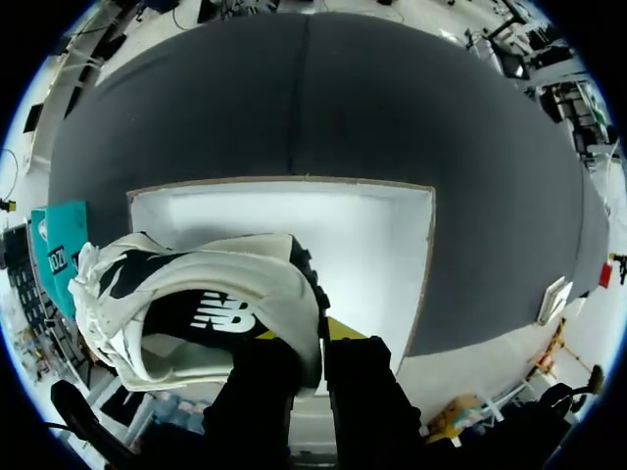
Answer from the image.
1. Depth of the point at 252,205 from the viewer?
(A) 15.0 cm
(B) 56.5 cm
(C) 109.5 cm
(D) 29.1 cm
D
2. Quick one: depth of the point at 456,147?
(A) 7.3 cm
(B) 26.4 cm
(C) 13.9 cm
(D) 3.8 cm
B
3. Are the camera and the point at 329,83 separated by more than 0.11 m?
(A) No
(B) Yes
B
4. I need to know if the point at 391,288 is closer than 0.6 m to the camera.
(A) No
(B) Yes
B
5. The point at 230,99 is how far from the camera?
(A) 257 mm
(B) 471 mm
A
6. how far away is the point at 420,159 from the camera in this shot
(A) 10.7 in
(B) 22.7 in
A
